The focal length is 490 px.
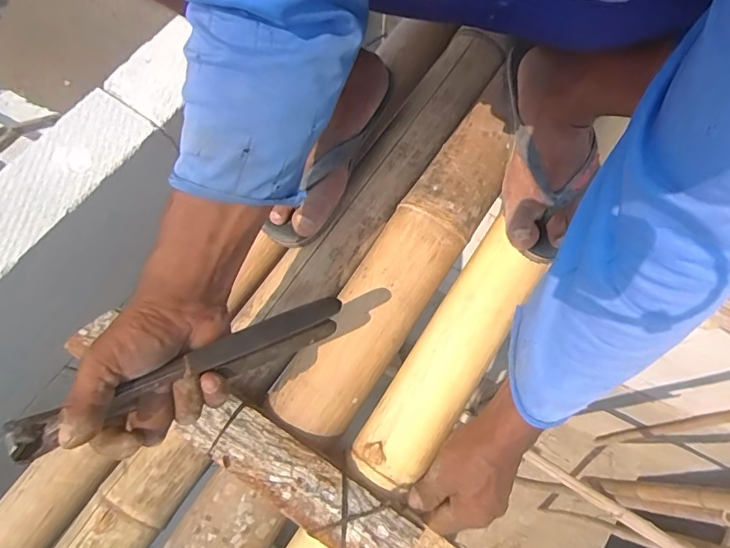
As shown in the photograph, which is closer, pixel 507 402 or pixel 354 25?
pixel 354 25

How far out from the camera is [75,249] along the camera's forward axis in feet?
1.94

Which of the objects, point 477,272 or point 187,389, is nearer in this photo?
point 187,389

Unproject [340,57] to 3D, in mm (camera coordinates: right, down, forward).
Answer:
(-15, -140, 321)

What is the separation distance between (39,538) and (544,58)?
2.246ft

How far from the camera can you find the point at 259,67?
0.31m

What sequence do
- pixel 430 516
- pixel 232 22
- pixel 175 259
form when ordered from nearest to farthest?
1. pixel 232 22
2. pixel 175 259
3. pixel 430 516

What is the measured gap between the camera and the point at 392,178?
539 millimetres

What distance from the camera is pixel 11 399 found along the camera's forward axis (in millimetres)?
647

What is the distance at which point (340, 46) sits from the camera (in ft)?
1.04

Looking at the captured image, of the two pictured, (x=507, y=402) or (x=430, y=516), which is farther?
(x=430, y=516)

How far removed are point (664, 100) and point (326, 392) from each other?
36.1cm

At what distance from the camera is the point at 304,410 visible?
470 mm

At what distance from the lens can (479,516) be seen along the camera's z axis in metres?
0.40

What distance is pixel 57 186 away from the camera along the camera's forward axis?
0.56 metres

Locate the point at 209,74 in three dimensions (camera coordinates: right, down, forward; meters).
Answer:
(-0.094, -0.121, 0.306)

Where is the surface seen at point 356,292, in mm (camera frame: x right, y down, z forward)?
(-8, 18, 498)

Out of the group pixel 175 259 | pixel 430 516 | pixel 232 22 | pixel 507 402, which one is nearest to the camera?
pixel 232 22

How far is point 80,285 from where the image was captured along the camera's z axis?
63.6cm

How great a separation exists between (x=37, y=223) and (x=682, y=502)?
185.8 cm

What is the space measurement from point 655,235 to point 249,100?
0.25 m

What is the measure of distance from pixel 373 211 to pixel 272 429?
24.4cm

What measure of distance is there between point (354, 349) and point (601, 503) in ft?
6.60
